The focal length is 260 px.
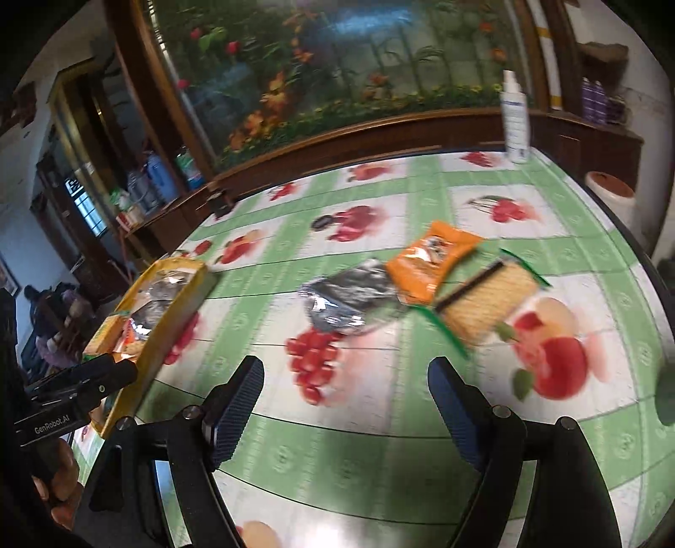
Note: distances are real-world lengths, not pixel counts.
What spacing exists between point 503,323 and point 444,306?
0.05 m

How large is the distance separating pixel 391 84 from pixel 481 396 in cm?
123.5

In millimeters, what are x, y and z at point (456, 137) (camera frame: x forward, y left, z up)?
(914, -487, 668)

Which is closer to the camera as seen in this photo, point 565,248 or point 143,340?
point 565,248

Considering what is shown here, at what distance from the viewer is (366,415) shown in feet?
0.53

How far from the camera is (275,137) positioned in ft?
3.60

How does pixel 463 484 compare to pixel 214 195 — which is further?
pixel 214 195

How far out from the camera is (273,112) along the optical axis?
992 mm

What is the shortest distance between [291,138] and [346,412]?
4.132ft

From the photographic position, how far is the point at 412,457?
13.2 cm

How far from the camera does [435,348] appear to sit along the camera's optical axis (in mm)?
181

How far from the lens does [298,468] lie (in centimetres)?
14.5

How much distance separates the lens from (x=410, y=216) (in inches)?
12.27

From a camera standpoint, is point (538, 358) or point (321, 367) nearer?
point (538, 358)

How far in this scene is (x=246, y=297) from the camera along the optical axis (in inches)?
11.70

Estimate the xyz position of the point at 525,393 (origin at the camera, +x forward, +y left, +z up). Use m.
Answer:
(0.131, -0.120, -0.068)

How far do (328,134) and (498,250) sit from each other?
1048mm

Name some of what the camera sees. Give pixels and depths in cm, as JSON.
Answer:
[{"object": "tray", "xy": [177, 312], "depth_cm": 28.4}]
